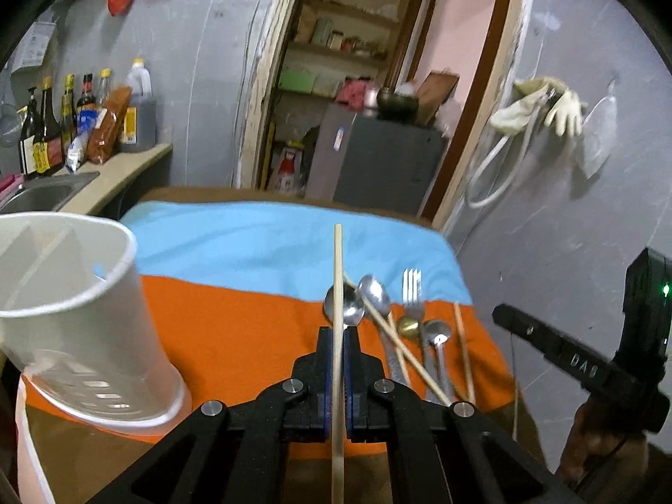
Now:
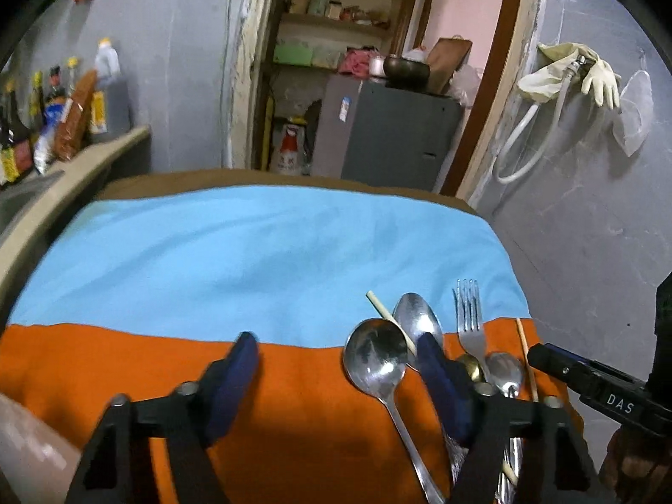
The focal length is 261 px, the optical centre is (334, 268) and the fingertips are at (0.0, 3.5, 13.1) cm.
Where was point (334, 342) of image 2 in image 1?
[319, 298]
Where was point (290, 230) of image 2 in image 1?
[294, 232]
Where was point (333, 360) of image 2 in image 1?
[318, 308]
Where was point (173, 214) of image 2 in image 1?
[212, 216]
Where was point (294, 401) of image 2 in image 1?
[294, 325]
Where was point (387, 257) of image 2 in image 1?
[356, 253]
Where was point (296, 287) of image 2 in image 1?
[296, 265]
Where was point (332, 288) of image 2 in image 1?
[319, 267]
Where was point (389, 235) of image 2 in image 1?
[361, 239]
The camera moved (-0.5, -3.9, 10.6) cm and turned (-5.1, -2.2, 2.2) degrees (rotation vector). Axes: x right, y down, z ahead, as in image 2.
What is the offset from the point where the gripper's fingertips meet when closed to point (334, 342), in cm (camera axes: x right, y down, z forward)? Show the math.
Match in image 1: (319, 298)
Lens distortion: small
Without the rotation = (319, 298) rotated by (5.1, 2.2, -2.2) degrees = (330, 275)
Disparity in y = 275 - 342 = -67 px
Pixels from centre = 275 - 268 = 7 px
Depth = (focal length * move down - pixels from centre * move ahead) / disparity = (261 * (-3.9) - 7 * 10.6) / (-67) = (-1017.9 - 74.2) / (-67) = -1092.1 / (-67) = 16.3 cm
Right of the camera: about 0.0 cm
Down from the camera: about 4.8 cm
From the fingertips = (right, down, depth) - fingertips = (0.0, 4.8, 16.3) - (0.0, 3.5, 13.1) = (0.0, 1.3, 3.2) cm
Would the fingertips close on that exact spot? no
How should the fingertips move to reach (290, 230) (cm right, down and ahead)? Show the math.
Match in image 1: (294, 232)
Lens distortion: small
Without the rotation = (294, 232) rotated by (5.1, 2.2, -2.2) degrees = (302, 210)
Disparity in y = 210 - 230 = -20 px
Pixels from centre = 210 - 268 = -58 px
Depth = (focal length * move down - pixels from centre * move ahead) / disparity = (261 * (-3.9) - (-58) * 10.6) / (-20) = (-1017.9 - (-614.8)) / (-20) = -403.1 / (-20) = 20.2 cm
Right of the camera = (x - centre x) * depth / focal length = (290 - 334) * 20.2 / 261 = -3.4 cm
Down from the camera = (y - centre y) * depth / focal length = (230 - 268) * 20.2 / 261 = -2.9 cm
From the fingertips = (right, down, depth) - fingertips = (-3.4, -2.9, 20.2) - (0.0, 3.5, 13.1) = (-3.4, -6.4, 7.1) cm
Would the fingertips close on that exact spot? no
